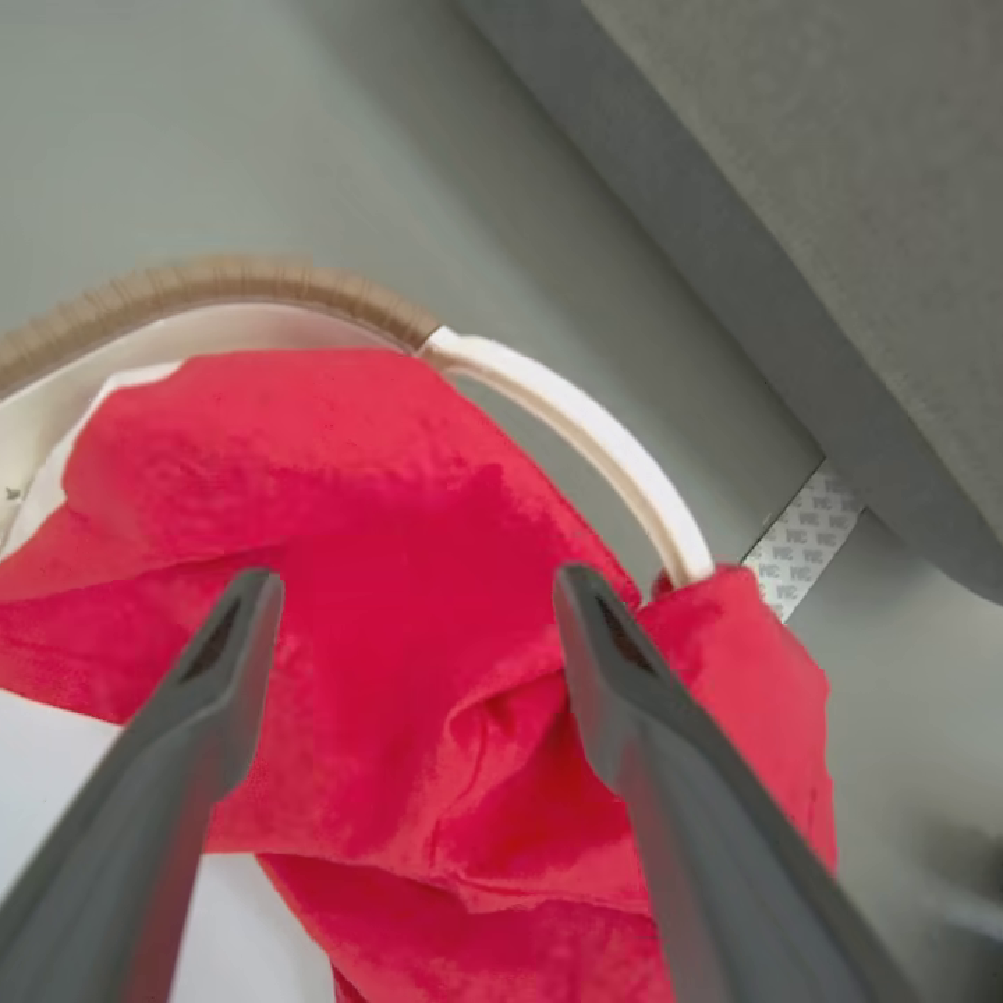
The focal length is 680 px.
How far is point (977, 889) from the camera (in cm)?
37.0
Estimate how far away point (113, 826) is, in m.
0.064
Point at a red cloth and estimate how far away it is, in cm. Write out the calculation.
Pixel: (312, 464)
Edge pixels: (251, 850), (564, 501)
Size in the image = √((564 − 251)² + (850 − 501)²) = 469 px
Real size ≈ 10.6 cm
Distance = focal length × real size ÷ size in the image = 680 × 10.6 ÷ 469 = 15.4 cm
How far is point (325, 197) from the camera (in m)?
0.351
